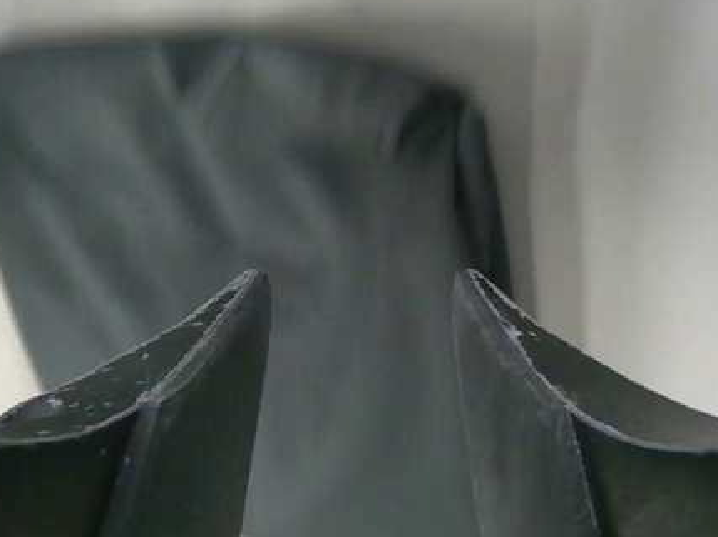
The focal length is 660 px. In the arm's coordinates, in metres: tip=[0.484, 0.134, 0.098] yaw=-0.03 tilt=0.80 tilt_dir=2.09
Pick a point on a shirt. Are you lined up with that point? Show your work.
Shirt: pixel (228, 174)
Going straight down, the gripper lands at: (462, 221)
Offset right in the image ≈ -0.091 m
Offset up in the image ≈ 0.006 m
Image right, in the arm's axes = (cos(yaw), sin(yaw)) = (cos(-0.03), sin(-0.03)) = (1.000, -0.030)
Image up, in the arm's axes = (-sin(yaw), cos(yaw)) = (0.030, 1.000)
Move = offset right × image right + offset up × image up = -0.091 × (1.000, -0.030) + 0.006 × (0.030, 1.000) = (-0.091, 0.009) m
New position = tip + move = (0.484, 0.134) + (-0.091, 0.009) = (0.393, 0.143) m
Length of the move = √((-0.091)² + 0.009²) = 0.091 m
Lined up (within 0.02 m)? 0.091 ≥ 0.02, so no
